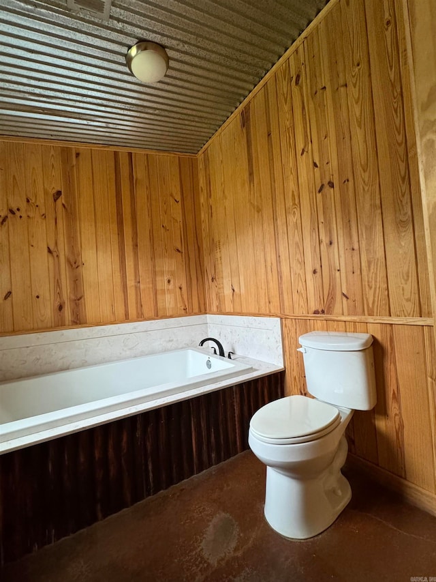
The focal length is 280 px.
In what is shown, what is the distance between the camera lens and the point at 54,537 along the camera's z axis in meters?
1.27

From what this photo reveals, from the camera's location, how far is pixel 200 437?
165 cm

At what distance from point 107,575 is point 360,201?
198cm

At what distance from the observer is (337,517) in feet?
4.15

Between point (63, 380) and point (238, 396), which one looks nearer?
point (238, 396)

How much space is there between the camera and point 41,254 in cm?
230

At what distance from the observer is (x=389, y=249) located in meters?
1.32

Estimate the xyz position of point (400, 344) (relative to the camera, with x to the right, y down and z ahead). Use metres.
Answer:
(0.86, 0.25, 1.31)

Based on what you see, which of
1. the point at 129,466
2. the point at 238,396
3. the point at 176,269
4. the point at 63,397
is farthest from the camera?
the point at 176,269

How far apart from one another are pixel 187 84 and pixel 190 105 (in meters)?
0.23

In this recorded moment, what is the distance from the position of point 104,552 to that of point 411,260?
72.9 inches

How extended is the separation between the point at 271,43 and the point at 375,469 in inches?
98.1

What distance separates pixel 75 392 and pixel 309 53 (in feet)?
9.19

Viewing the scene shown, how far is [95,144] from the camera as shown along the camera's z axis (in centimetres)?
248

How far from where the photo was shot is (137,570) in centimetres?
110

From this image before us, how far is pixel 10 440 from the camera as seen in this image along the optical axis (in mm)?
1236

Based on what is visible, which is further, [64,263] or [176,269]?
[176,269]

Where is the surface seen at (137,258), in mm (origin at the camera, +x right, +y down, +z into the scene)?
(-761, -304, 2641)

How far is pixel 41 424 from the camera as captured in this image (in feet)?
4.28

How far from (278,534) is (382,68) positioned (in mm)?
2152

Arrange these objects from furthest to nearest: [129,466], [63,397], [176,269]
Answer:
[176,269] → [63,397] → [129,466]

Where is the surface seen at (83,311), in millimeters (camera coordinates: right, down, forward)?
(-1168, 177, 2412)

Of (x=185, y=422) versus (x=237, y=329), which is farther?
(x=237, y=329)
